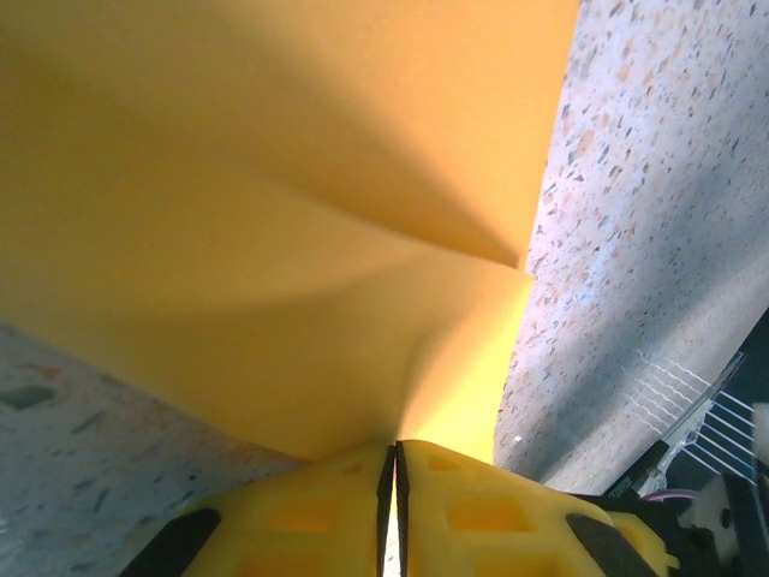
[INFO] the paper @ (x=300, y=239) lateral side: Left.
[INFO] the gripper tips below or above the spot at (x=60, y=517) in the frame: Above.
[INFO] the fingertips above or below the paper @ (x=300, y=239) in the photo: Below.
